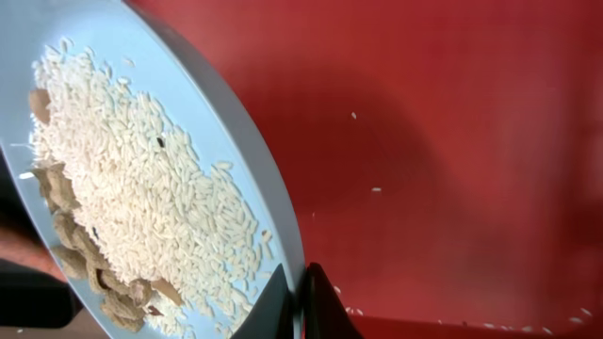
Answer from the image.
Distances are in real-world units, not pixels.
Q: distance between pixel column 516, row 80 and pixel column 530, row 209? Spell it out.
Eight centimetres

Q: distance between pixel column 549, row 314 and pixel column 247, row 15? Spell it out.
Twenty-nine centimetres

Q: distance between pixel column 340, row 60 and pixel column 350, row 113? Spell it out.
Three centimetres

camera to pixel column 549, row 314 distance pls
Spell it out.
Twenty-one centimetres

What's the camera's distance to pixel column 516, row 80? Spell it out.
Eighteen centimetres

